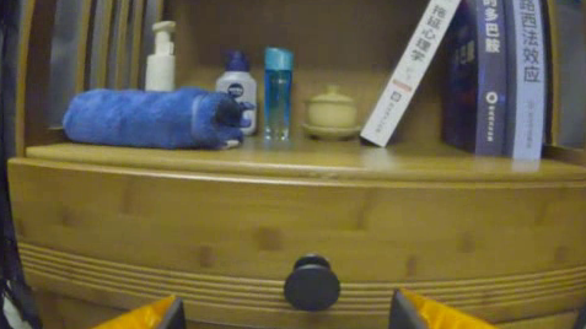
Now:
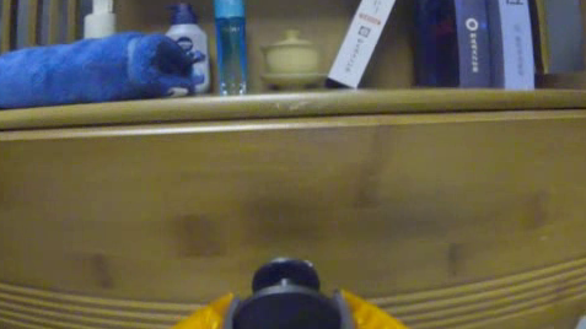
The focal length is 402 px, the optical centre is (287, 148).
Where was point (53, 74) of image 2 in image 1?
[127, 121]
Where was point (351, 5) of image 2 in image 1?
[389, 65]
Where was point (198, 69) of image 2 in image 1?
[247, 115]
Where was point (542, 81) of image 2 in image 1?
[548, 152]
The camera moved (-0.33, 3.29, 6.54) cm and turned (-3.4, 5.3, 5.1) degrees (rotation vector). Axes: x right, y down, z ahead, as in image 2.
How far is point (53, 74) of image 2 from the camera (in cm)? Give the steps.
In image 1: (127, 121)
Lens distortion: too large to triangulate
Estimated depth ≈ 27.7 cm
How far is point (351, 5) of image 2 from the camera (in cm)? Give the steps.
In image 1: (389, 65)
Lens distortion: too large to triangulate
Estimated depth ≈ 56.7 cm
